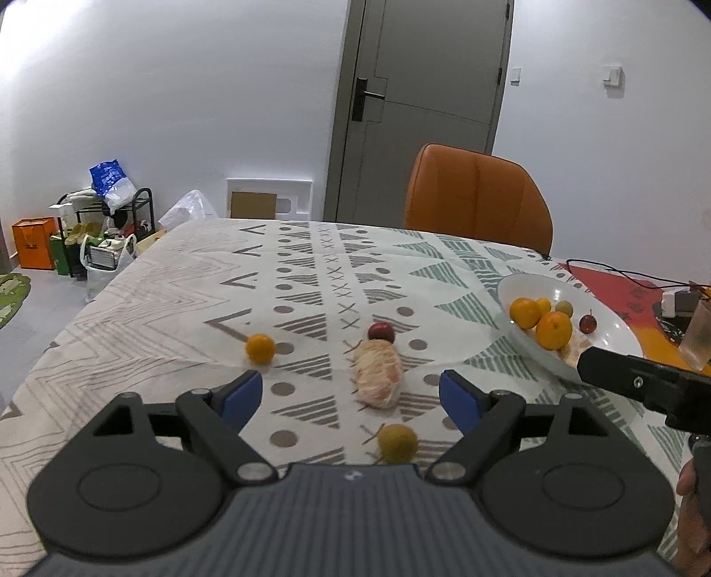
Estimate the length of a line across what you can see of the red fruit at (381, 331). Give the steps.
Physical span ≈ 2.5 cm
Edges: (368, 329), (395, 334)
Span in pixels = √((395 − 368)² + (334 − 329)²) = 27 px
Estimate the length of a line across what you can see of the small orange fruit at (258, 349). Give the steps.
Physical span ≈ 2.5 cm
Edges: (244, 347), (275, 352)
Span in pixels = √((275 − 244)² + (352 − 347)²) = 31 px
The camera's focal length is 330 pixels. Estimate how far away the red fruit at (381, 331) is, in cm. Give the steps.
Depth = focal length × physical span ÷ span in pixels = 330 × 2.5 ÷ 27 = 30.6 cm
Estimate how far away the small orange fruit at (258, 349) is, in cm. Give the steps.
Depth = focal length × physical span ÷ span in pixels = 330 × 2.5 ÷ 31 = 26.6 cm
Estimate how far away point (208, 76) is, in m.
1.287
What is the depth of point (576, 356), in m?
0.286
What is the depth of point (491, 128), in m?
1.552
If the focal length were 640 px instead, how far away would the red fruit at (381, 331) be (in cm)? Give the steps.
Depth = focal length × physical span ÷ span in pixels = 640 × 2.5 ÷ 27 = 59.3 cm
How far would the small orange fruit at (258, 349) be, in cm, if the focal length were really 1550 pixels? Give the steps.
Depth = focal length × physical span ÷ span in pixels = 1550 × 2.5 ÷ 31 = 125.0 cm
